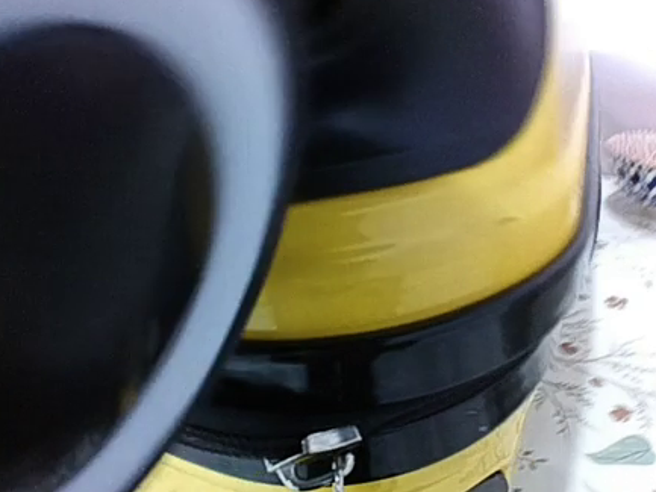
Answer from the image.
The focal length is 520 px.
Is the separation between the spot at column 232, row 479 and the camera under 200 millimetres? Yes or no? Yes
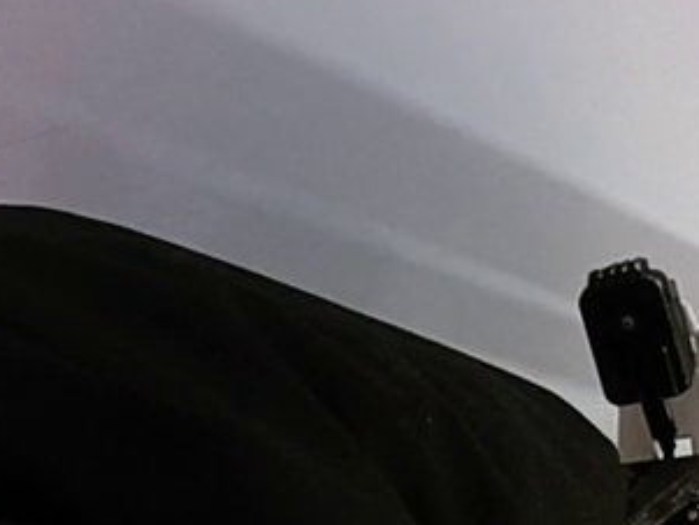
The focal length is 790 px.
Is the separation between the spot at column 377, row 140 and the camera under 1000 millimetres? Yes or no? Yes
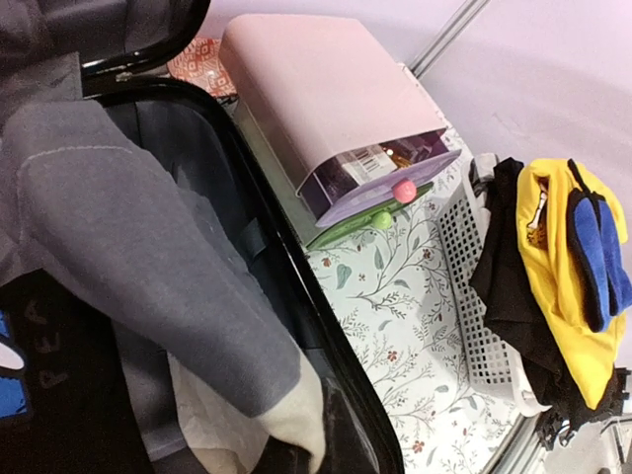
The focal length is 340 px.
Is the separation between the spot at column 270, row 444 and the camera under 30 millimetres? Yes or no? No
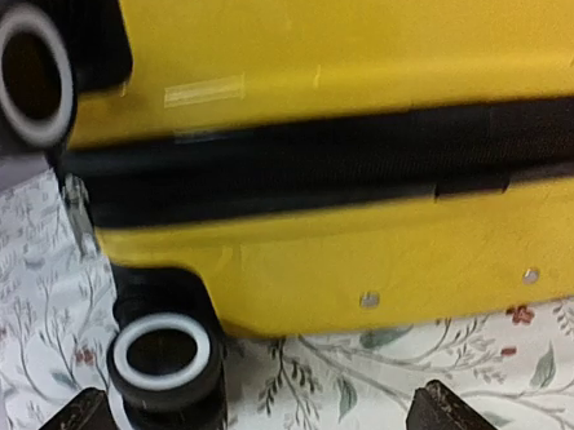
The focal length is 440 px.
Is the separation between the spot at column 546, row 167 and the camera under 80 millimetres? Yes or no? No
